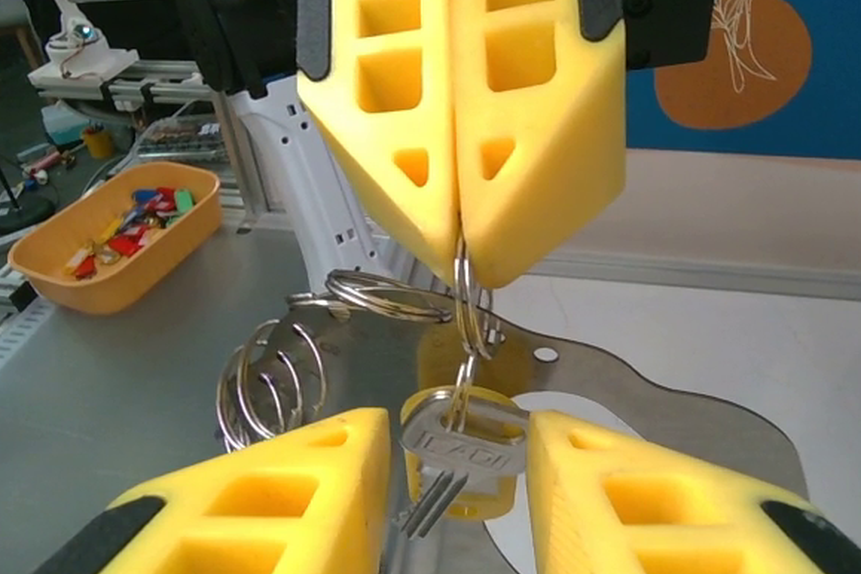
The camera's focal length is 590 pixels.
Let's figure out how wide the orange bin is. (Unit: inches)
about 9.8 inches
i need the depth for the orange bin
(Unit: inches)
about 28.4 inches
